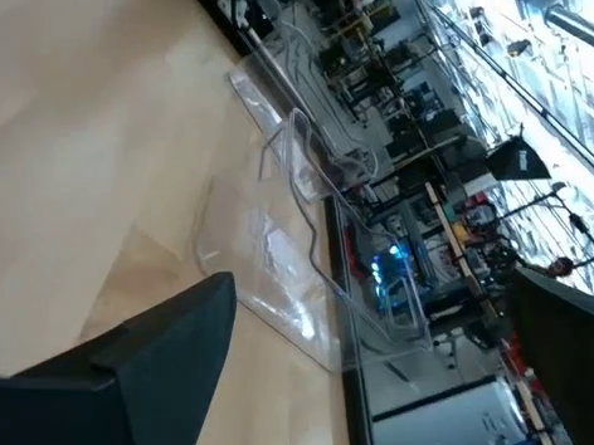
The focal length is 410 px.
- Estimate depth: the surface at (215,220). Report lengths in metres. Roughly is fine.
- 0.40 metres
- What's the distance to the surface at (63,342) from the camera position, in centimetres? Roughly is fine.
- 22 centimetres
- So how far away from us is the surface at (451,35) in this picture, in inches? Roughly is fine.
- 162 inches
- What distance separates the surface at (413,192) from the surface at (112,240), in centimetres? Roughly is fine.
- 328 centimetres
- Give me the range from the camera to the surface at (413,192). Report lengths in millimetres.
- 3363 millimetres
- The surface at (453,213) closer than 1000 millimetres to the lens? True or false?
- false
